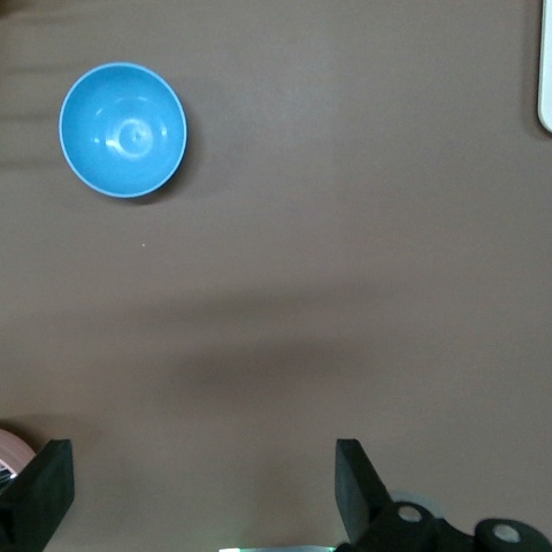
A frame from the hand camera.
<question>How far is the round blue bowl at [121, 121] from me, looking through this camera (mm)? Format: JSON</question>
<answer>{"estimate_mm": 496}</answer>
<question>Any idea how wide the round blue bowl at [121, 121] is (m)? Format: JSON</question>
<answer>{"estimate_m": 0.133}</answer>
